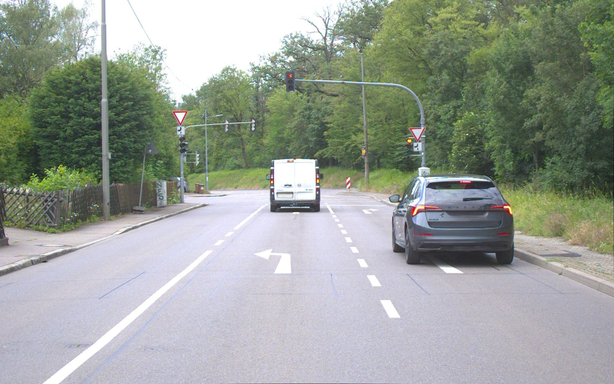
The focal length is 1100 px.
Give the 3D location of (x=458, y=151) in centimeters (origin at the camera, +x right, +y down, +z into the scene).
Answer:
(805, -190, 5758)

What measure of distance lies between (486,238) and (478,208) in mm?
465

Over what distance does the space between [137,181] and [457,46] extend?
27214mm

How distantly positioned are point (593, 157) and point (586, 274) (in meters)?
26.6

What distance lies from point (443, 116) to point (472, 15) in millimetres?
5814

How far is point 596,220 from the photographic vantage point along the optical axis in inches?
928

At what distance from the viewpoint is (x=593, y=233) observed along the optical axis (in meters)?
20.5

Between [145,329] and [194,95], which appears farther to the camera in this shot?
[194,95]

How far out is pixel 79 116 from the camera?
38.4 metres

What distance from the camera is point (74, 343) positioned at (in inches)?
394

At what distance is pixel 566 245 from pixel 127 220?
17.1 meters

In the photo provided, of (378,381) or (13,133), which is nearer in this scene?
(378,381)

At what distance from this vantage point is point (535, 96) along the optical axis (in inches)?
1676

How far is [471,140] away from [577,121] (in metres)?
16.7

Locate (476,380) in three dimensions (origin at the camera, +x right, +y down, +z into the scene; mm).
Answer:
(1285, 1423, 8188)

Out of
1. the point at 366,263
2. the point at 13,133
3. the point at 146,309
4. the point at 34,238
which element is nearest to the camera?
the point at 146,309

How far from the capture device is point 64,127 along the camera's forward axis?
125 feet

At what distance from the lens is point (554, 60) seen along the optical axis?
43.1 metres

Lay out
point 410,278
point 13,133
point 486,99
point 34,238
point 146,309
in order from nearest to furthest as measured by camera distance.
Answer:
1. point 146,309
2. point 410,278
3. point 34,238
4. point 13,133
5. point 486,99

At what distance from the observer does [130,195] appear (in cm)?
3717

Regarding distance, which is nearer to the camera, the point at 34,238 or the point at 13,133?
the point at 34,238

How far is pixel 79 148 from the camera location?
1506 inches

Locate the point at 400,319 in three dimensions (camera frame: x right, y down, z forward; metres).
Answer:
(1.01, 1.37, 11.53)
